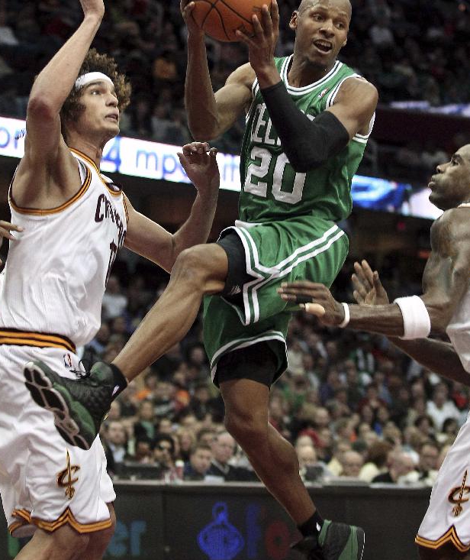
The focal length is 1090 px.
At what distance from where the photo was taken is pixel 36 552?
4.11 meters

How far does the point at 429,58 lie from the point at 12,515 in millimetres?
20654

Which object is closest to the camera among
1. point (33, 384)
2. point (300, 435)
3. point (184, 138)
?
point (33, 384)

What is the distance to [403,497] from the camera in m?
10.5

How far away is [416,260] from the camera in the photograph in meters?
21.7

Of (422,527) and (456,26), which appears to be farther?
(456,26)

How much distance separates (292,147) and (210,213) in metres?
0.90

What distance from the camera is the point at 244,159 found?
5186 millimetres

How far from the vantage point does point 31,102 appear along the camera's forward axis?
13.8 feet

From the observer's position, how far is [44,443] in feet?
13.7

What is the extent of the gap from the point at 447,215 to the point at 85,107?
5.38ft

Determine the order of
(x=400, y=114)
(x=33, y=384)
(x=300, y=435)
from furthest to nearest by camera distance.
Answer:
(x=400, y=114) > (x=300, y=435) > (x=33, y=384)

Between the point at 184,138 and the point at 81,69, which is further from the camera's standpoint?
the point at 184,138

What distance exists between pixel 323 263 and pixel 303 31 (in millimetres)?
1146

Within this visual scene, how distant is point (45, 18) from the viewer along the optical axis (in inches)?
668

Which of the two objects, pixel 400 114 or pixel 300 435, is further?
pixel 400 114

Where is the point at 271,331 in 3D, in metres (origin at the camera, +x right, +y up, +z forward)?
(0.17, -0.24, 5.02)

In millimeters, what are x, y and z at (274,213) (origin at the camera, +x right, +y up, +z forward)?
(180, 305, 4976)

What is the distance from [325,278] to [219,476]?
18.8ft

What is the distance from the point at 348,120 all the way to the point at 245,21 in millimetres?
632

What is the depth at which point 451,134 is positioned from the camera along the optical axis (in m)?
23.2

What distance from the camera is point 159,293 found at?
1569 cm

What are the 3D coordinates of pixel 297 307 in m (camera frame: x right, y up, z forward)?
(0.28, -0.12, 4.75)
